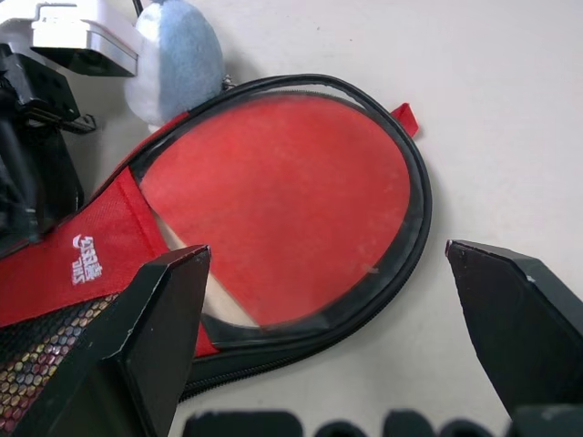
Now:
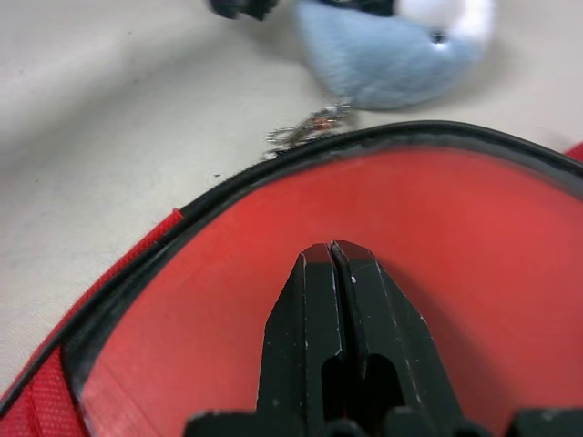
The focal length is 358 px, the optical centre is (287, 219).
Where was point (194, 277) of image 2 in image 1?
[187, 148]
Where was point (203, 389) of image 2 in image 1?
[186, 190]
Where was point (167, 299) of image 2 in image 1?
[174, 156]
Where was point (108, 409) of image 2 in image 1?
[146, 193]
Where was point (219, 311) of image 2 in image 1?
[197, 163]
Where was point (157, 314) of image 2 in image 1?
[169, 161]
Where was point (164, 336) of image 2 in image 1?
[171, 170]
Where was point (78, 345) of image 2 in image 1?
[132, 170]
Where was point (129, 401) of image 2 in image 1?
[155, 192]
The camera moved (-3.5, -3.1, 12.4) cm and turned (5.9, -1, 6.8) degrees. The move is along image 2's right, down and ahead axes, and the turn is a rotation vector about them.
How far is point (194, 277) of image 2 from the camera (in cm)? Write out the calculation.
In image 1: (187, 148)
Lens distortion: small
Corrected for the turn = (187, 148) rotated by (-5.9, 1, -6.8) degrees = (190, 198)
Parallax in y = 198 - 277 = -79 px
Pixels from centre = 198 - 219 = -21 px
Depth = (focal length × move down - pixels from centre × move ahead) / parallax = (358 × (-3.1) - (-21) × 12.4) / (-79) = (-1109.8 - (-260.4)) / (-79) = -849.4 / (-79) = 10.8 cm
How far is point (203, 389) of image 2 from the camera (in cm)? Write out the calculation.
In image 1: (186, 190)
Lens distortion: small
Corrected for the turn = (186, 190) rotated by (-5.9, 1, -6.8) degrees = (192, 239)
Parallax in y = 239 - 389 = -150 px
Pixels from centre = 239 - 219 = 20 px
Depth = (focal length × move down - pixels from centre × move ahead) / parallax = (358 × (-3.1) - 20 × 12.4) / (-150) = (-1109.8 - 248) / (-150) = -1357.8 / (-150) = 9.1 cm
